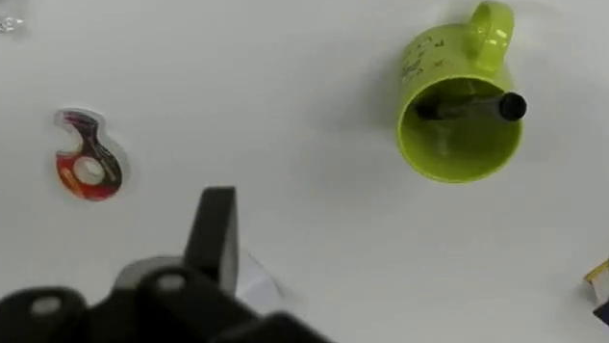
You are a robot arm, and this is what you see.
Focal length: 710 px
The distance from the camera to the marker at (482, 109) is 47.3 centimeters.
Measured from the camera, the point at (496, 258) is 66.2 centimeters away.
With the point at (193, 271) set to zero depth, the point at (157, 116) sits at 50.1 centimeters.
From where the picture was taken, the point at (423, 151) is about 52.4 centimeters away.
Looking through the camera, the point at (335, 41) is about 56.4 centimeters away.
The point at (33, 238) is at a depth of 72.2 centimeters.
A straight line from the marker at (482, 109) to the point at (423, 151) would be 6.6 centimeters long.
